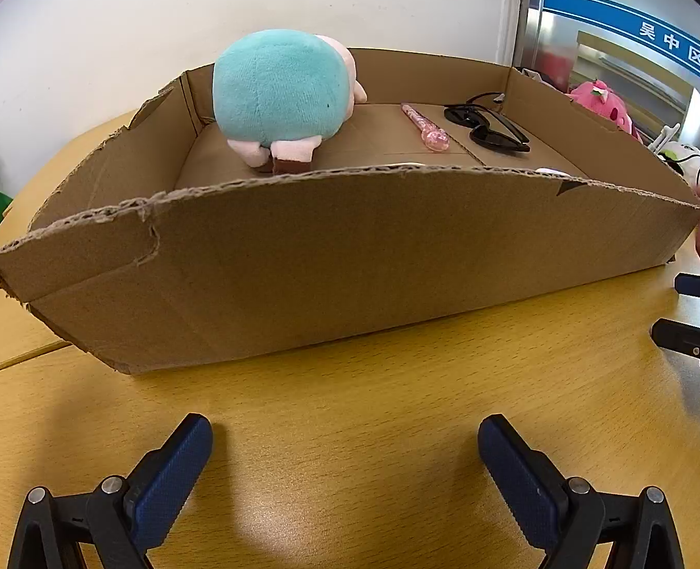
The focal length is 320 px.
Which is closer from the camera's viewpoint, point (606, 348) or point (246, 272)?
point (246, 272)

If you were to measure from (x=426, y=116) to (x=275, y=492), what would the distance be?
1.232ft

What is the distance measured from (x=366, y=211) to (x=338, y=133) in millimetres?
237

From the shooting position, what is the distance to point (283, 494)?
0.274 feet

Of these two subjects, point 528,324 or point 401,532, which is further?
point 528,324

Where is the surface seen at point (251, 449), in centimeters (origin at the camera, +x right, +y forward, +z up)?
(-3.4, 9.3, -5.5)

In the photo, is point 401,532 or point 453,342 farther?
point 453,342

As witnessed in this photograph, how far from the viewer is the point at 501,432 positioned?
3.31 inches

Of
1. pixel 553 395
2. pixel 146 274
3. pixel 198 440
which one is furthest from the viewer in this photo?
pixel 553 395

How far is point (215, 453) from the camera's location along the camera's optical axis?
0.092 metres

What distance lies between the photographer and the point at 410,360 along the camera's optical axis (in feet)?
0.396

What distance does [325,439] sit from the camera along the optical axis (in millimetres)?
97

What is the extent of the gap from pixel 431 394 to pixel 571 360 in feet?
0.251

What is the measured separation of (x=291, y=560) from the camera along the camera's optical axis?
0.069m

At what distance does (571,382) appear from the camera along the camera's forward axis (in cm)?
11.4

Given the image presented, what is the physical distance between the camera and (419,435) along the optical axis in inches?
3.91

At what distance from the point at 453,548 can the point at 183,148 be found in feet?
1.053

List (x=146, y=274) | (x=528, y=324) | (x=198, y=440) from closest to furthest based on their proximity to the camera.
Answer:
(x=146, y=274)
(x=198, y=440)
(x=528, y=324)

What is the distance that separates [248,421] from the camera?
10.1 cm

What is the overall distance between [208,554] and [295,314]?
88 mm

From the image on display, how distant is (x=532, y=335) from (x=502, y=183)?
93 millimetres

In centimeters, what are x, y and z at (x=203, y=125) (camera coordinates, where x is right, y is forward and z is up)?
(-15.8, 29.3, 18.1)

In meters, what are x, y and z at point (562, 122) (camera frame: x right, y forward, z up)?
(0.250, 0.280, 0.203)
